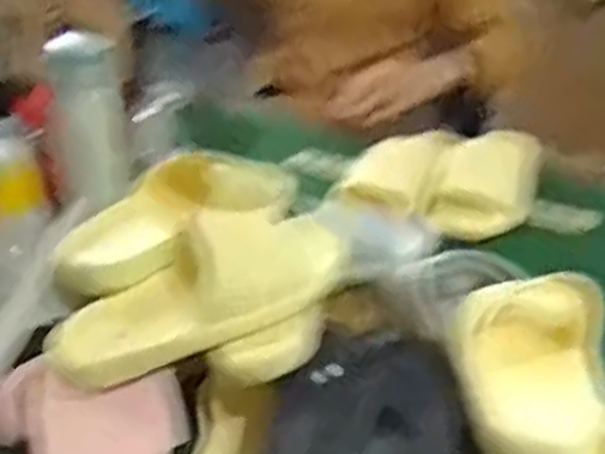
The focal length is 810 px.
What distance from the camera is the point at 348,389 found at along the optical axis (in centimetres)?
63.6

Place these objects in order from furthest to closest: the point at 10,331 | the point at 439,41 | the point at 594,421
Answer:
the point at 439,41
the point at 10,331
the point at 594,421

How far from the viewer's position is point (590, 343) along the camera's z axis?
632 millimetres

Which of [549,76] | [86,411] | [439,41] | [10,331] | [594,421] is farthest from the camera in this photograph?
[549,76]

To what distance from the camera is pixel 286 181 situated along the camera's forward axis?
808 millimetres

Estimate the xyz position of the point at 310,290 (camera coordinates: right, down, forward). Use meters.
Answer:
(0.006, 0.052, 0.650)

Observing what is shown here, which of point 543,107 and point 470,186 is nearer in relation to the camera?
point 470,186

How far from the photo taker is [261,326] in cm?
63.7

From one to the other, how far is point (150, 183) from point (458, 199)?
0.393 meters

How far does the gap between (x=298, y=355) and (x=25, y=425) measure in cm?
22.7

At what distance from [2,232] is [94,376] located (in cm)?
31.4

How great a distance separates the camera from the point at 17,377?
0.649m

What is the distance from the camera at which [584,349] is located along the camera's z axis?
631mm

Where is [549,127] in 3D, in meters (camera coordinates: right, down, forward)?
(0.627, -0.243, 2.188)

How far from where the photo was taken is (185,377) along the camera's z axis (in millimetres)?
639

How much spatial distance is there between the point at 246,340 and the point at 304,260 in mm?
83

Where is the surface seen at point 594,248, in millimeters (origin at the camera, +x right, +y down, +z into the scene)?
(327, 28, 944)

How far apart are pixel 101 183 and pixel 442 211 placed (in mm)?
393

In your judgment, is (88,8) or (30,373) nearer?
(30,373)

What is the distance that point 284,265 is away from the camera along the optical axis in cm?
65.7

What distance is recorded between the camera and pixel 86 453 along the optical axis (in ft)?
1.943

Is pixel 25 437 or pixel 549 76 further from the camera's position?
pixel 549 76

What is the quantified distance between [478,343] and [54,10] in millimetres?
630
